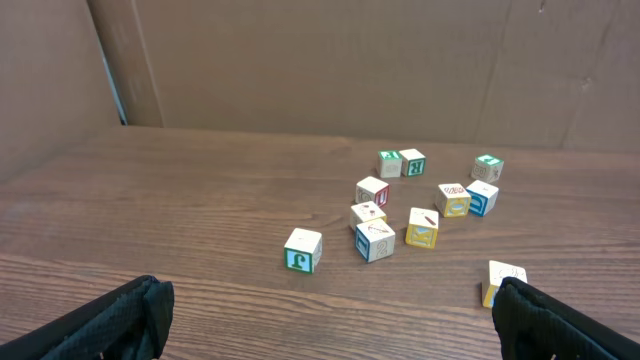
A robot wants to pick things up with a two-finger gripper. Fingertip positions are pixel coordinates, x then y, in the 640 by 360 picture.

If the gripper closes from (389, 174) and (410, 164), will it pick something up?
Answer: No

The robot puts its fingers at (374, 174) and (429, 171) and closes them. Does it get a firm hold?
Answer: Yes

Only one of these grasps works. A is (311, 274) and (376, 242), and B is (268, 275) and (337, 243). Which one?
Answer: B

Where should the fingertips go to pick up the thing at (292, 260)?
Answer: [[281, 252], [329, 262]]

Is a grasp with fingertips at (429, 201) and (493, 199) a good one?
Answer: Yes

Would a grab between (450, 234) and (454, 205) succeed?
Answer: No

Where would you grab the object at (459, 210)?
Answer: [[424, 198], [496, 221]]

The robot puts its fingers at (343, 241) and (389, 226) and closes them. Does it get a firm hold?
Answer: Yes

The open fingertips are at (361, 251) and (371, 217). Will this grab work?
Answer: No

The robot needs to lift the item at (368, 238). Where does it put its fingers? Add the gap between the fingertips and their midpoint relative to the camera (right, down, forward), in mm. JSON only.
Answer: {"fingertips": [[342, 216], [381, 265]], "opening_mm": 88, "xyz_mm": [42, 63, 357]}

